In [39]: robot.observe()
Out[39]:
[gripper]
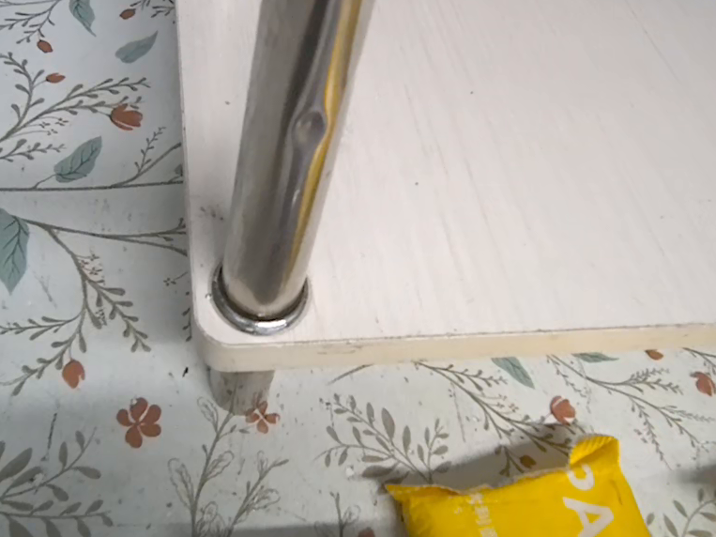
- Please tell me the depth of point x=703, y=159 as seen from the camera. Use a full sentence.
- The range from the camera to point x=703, y=159 is 11.2 inches.
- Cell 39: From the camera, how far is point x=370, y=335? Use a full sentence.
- The photo places point x=370, y=335 at a depth of 7.7 inches.
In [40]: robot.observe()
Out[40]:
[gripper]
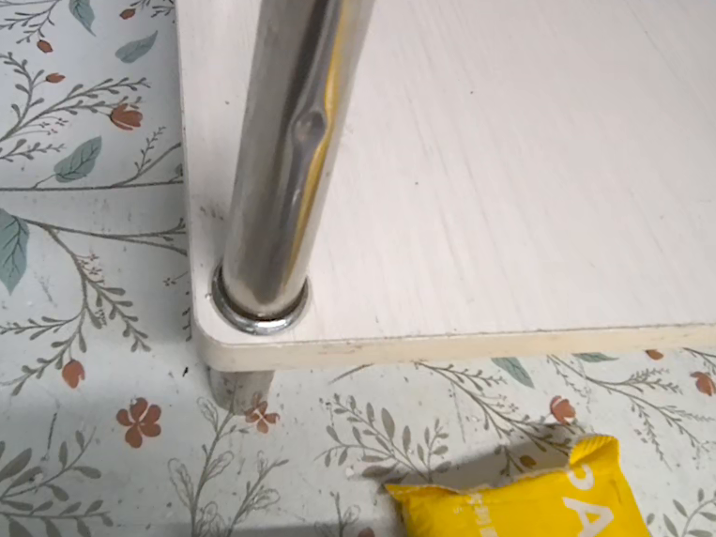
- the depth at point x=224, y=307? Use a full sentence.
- Point x=224, y=307 appears at a camera distance of 7.3 inches.
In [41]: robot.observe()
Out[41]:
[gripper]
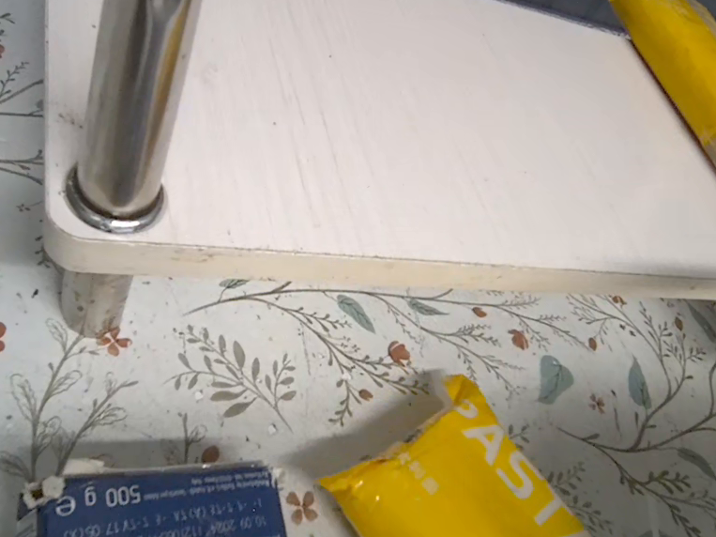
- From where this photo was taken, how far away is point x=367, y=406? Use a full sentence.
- The estimated depth of point x=367, y=406 from the camera is 10.6 inches.
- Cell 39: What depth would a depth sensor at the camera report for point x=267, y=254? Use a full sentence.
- Point x=267, y=254 lies at roughly 6.5 inches from the camera.
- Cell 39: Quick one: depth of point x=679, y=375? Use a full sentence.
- Along the camera's viewing axis, point x=679, y=375 is 12.0 inches out.
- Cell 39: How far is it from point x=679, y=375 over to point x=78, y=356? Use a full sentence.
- In the real scene, point x=679, y=375 and point x=78, y=356 are separated by 10.4 inches, point to point.
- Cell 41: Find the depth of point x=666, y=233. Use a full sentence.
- The distance from the camera to point x=666, y=233 is 12.9 inches.
